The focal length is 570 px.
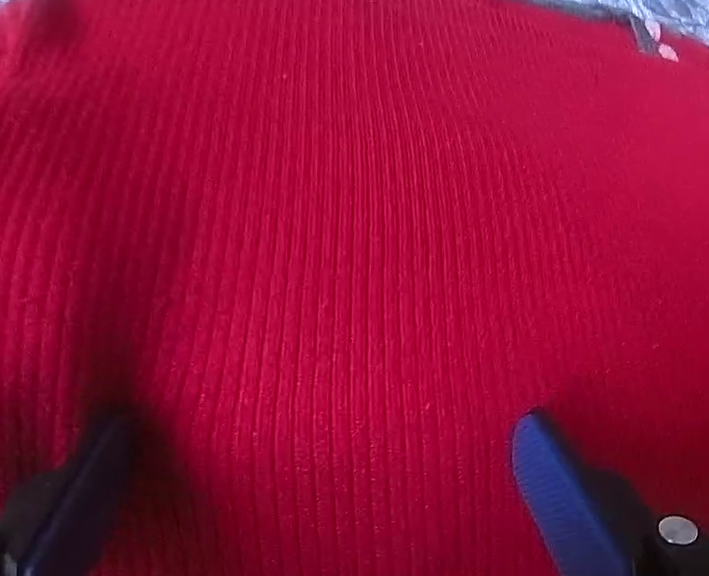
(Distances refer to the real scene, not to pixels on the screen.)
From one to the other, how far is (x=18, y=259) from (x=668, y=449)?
0.546ft

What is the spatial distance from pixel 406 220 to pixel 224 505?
0.078 m

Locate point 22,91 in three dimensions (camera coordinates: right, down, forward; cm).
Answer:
(-7.9, -4.7, 11.4)

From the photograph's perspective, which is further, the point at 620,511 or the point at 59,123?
the point at 59,123

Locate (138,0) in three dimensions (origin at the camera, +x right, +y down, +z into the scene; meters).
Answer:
(-0.065, -0.088, 0.150)

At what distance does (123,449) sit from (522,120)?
0.482 feet

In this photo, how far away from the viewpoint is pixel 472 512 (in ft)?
0.385

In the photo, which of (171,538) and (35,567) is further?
(171,538)

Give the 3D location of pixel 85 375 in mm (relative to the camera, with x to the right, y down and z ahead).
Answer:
(-52, 18, 101)

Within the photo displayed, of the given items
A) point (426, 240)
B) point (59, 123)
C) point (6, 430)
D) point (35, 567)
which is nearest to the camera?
point (35, 567)

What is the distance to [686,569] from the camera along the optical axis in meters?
0.066

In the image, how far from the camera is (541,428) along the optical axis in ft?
0.358

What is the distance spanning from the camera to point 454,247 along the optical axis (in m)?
0.138

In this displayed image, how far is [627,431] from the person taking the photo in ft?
0.438

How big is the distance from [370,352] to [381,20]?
0.373ft

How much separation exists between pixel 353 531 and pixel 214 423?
0.036 metres

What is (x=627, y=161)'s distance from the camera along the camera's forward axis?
0.579ft

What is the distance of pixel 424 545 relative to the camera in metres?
0.113

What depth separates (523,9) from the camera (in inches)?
8.20

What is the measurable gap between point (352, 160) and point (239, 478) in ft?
0.266

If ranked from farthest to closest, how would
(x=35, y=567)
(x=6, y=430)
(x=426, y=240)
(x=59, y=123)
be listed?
1. (x=426, y=240)
2. (x=59, y=123)
3. (x=6, y=430)
4. (x=35, y=567)

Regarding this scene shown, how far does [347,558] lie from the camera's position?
108 millimetres

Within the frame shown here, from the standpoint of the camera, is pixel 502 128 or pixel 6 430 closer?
pixel 6 430
